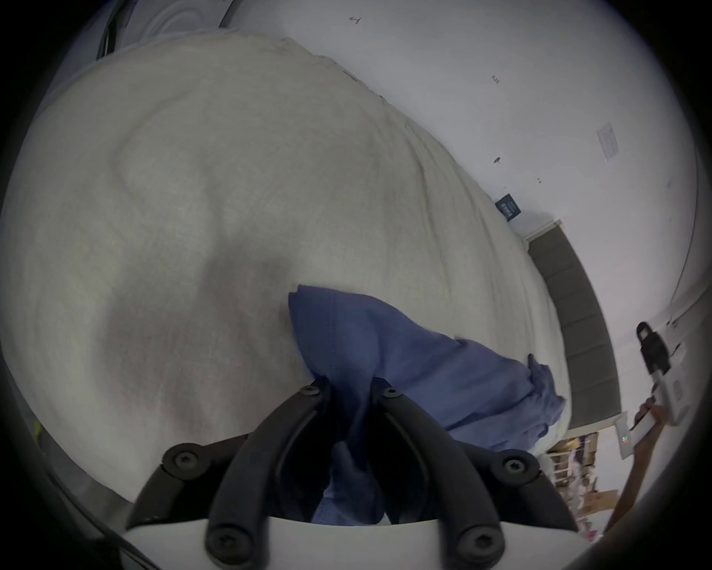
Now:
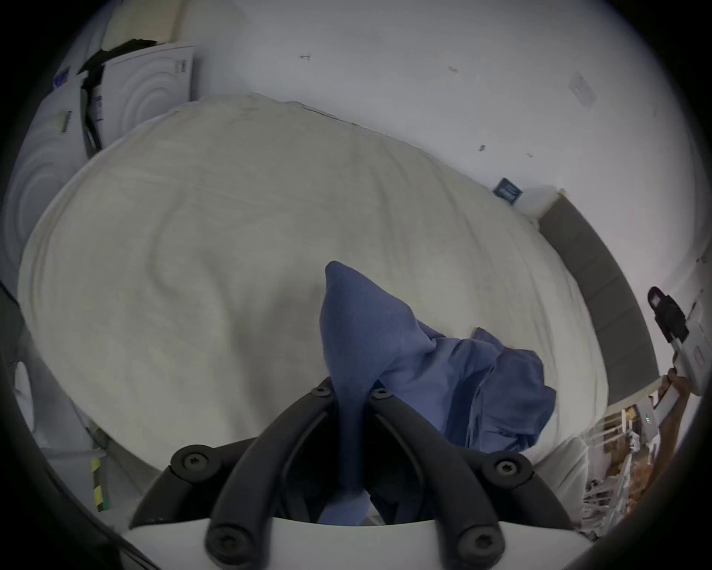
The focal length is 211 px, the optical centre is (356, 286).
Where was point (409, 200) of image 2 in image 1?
[437, 181]
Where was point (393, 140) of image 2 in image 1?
[416, 125]
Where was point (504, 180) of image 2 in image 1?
[508, 196]
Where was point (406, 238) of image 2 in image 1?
[439, 216]
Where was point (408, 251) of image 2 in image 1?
[442, 230]
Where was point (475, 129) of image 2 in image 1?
[496, 141]
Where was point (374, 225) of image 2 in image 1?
[411, 191]
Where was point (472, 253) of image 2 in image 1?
[488, 254]
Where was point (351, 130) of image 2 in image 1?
[380, 101]
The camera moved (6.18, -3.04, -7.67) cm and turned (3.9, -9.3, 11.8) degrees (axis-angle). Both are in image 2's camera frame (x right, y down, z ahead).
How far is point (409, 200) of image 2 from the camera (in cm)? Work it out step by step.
Same point in image 1: (437, 181)
Lens distortion: too large to triangulate
Depth by eye: about 43.3 cm
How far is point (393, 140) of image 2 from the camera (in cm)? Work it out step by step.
Same point in image 1: (416, 125)
Lens distortion: too large to triangulate
Depth by eye: about 77.4 cm
